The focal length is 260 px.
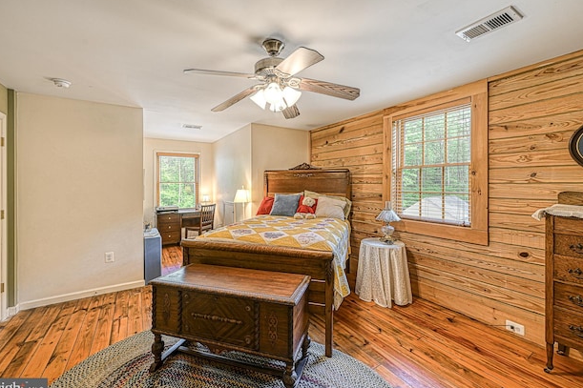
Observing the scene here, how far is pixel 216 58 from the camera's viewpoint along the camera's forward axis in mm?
2092

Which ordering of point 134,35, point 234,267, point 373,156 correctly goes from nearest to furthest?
point 134,35
point 234,267
point 373,156

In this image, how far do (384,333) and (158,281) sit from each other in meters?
2.00

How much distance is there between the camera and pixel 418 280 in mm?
3173

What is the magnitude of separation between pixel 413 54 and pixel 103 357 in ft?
11.2

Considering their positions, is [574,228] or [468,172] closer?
[574,228]

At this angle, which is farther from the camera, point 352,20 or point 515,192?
point 515,192

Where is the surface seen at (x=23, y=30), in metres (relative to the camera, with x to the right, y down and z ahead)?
(-1.76, -1.07, 1.70)

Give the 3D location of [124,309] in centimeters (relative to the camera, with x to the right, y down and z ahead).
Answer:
(-183, 127, 284)

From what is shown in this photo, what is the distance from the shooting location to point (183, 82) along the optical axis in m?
2.62

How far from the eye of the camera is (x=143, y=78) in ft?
8.18

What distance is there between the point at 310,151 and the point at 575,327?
12.7ft

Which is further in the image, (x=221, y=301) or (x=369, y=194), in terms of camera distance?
(x=369, y=194)

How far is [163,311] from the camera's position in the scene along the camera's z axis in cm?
182

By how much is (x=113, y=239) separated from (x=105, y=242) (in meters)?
0.08

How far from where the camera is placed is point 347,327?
2529 mm

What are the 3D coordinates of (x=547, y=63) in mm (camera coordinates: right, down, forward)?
(2121, -1085, 2232)

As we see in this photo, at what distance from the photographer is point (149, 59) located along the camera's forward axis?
2.11 metres

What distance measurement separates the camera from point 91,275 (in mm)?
3172

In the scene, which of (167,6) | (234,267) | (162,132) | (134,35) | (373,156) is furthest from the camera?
(162,132)

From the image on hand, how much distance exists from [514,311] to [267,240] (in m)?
2.34

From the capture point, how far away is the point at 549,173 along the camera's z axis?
2.24 metres

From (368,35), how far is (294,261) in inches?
68.6
